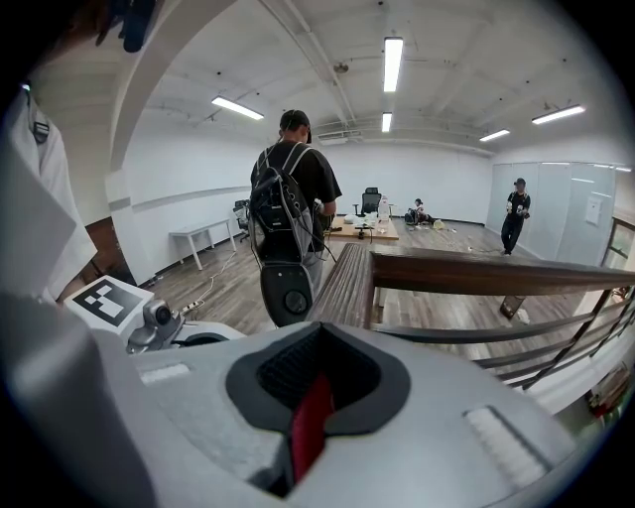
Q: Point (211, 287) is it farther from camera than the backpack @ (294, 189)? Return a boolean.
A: true
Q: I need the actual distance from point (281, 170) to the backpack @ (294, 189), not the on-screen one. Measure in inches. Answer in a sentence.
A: Taking depth into account, point (281, 170) and the backpack @ (294, 189) are 4.6 inches apart.
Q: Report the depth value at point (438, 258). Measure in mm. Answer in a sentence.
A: In this image, the depth of point (438, 258) is roughly 232 millimetres.
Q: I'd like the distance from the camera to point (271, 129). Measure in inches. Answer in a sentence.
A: The z-distance from the camera to point (271, 129) is 141.8 inches.
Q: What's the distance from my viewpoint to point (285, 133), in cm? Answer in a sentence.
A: The distance between the lens and point (285, 133) is 72.6 centimetres.
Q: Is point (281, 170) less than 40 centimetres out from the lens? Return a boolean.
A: false
